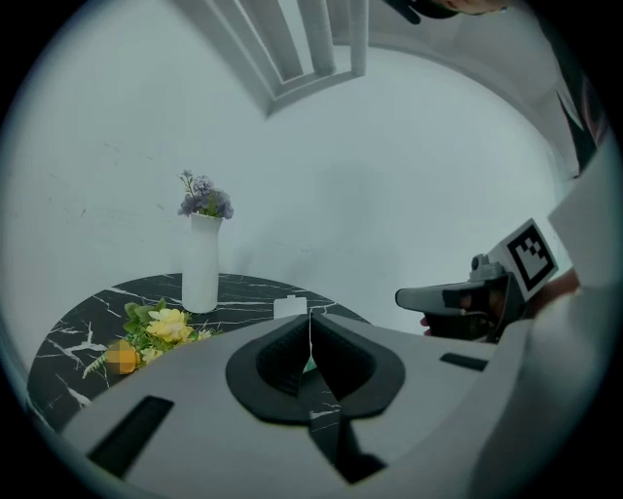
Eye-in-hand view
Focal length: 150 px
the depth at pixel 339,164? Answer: 61.1 centimeters
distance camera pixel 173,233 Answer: 41.1 centimeters
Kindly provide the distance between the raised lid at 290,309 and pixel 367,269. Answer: 40.0 centimeters
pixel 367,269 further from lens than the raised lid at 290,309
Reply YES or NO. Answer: YES
